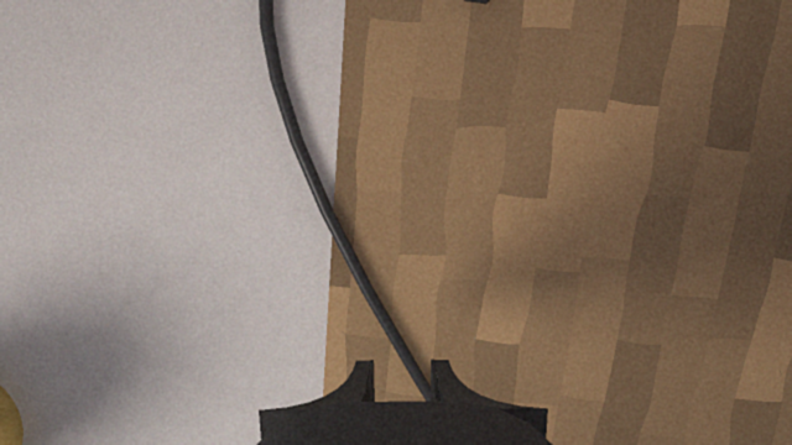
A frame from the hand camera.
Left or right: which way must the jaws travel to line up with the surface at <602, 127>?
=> Right
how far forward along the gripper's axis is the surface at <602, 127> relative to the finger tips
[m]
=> 0.04 metres
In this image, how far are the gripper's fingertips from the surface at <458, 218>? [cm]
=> 6 centimetres
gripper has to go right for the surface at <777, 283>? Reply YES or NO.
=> YES
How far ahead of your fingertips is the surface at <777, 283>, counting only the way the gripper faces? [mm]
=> 41 millimetres
